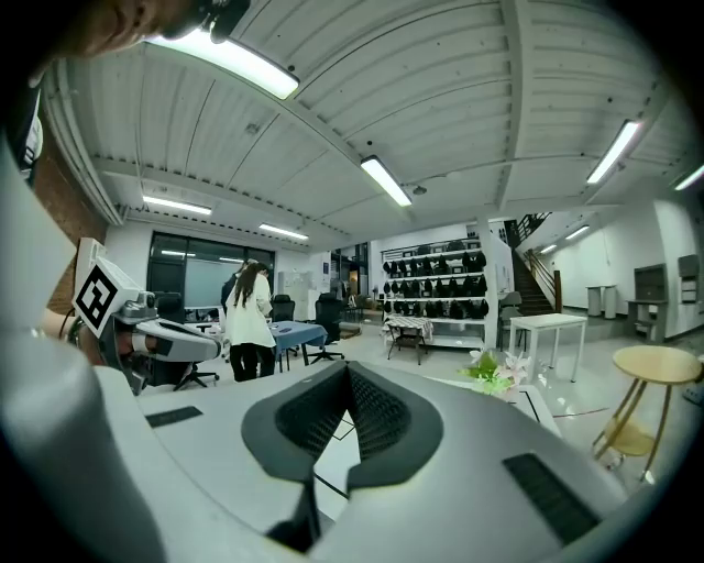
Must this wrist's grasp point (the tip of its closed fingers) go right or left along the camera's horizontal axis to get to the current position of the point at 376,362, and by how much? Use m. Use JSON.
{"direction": "right", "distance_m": 0.455}

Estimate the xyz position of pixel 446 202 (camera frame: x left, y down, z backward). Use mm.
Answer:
(-1962, -1554, -2943)

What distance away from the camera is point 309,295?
5.442m

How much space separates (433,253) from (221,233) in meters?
5.170

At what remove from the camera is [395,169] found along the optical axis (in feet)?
7.017

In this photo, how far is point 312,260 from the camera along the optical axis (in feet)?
19.430

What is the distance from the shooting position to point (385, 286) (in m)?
3.525

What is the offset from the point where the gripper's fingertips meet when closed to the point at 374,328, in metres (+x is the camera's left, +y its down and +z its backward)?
(-0.676, 1.303, -4.291)

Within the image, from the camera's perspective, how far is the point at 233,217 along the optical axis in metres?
3.294

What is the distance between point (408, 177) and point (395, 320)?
8.014 feet

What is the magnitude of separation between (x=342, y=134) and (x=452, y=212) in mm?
2888

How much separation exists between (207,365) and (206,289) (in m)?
2.441

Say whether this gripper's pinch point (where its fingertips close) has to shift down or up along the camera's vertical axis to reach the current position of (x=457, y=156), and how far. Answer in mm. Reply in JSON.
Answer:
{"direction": "up", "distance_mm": 1714}

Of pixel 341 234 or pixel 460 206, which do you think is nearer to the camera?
pixel 460 206

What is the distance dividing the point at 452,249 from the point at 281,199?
3.426m

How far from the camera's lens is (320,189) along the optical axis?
2.637 meters

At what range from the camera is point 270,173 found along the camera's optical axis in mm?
2095

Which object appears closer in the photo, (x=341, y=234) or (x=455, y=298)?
(x=455, y=298)

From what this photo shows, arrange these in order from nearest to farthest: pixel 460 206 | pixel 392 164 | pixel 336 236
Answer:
pixel 392 164 → pixel 460 206 → pixel 336 236

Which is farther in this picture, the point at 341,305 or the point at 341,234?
the point at 341,234

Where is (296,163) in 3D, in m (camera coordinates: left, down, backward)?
(0.741, -1.599, -1.965)

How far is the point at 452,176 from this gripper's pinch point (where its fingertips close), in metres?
2.592

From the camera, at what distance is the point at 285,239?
16.252 ft

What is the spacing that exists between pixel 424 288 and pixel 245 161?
3.703 meters

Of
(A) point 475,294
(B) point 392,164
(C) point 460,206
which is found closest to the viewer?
(B) point 392,164

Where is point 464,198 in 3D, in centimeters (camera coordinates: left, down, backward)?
(-227.1, -159.3, -271.4)

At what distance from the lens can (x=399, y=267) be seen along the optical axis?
3.401 meters
